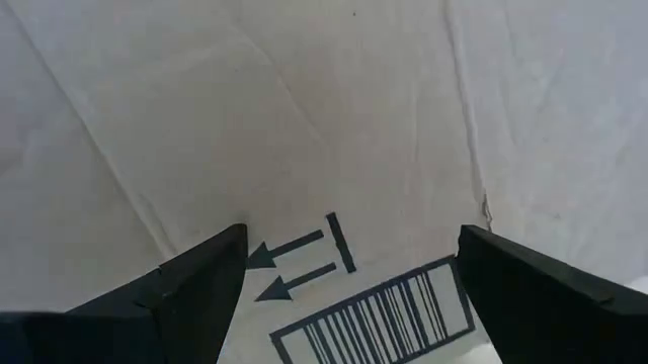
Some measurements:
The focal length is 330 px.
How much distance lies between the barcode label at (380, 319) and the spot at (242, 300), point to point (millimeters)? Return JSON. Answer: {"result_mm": 62}
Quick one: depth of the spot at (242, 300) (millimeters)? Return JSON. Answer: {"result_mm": 130}
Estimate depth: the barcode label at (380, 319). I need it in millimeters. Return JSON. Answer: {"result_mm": 148}
